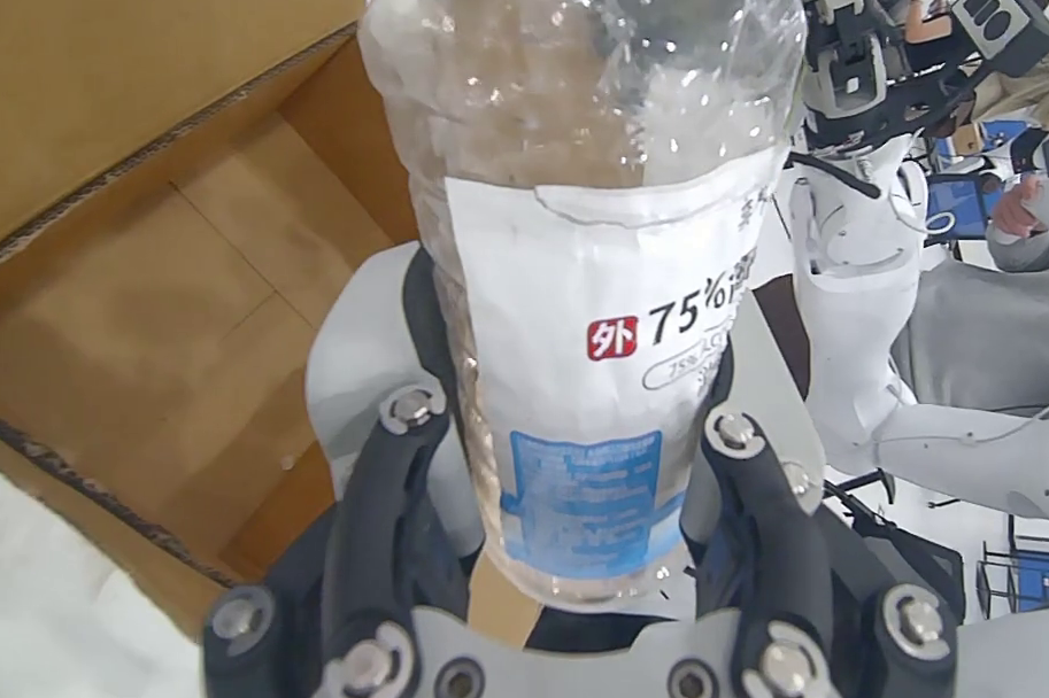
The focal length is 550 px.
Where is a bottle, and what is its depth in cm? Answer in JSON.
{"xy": [577, 88], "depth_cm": 6.4}
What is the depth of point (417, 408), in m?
0.088
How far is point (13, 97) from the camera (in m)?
0.198
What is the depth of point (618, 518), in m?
0.106
